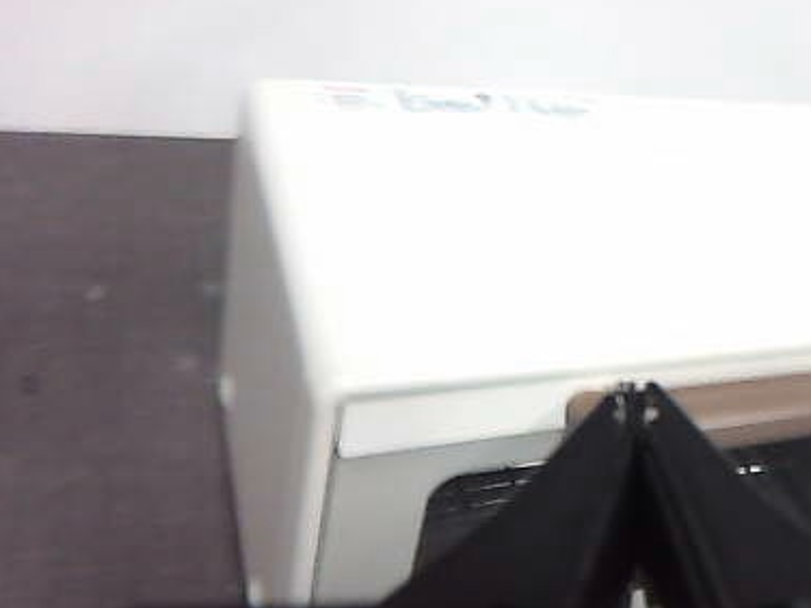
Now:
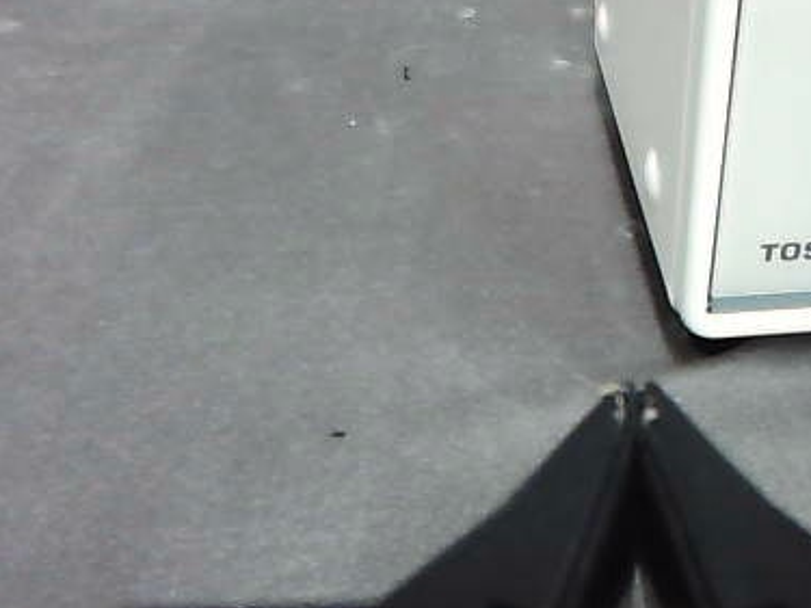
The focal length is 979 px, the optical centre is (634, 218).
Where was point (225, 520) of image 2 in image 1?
out of view
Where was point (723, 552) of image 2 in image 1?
on the gripper
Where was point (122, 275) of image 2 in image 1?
out of view
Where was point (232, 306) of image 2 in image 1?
out of view
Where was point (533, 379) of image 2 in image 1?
out of view
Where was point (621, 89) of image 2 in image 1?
[240, 468]
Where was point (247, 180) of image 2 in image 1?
out of view
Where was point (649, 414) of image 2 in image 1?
on the gripper
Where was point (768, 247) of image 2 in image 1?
out of view
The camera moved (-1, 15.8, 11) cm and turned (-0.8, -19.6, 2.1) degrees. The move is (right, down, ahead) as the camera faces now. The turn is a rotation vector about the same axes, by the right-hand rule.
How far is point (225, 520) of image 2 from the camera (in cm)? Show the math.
Match in image 1: out of view, so can't triangulate
Estimated depth ≈ 25.3 cm
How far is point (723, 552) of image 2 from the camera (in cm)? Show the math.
Match in image 1: it moves with the camera, so can't triangulate
Estimated depth ≈ 8.5 cm
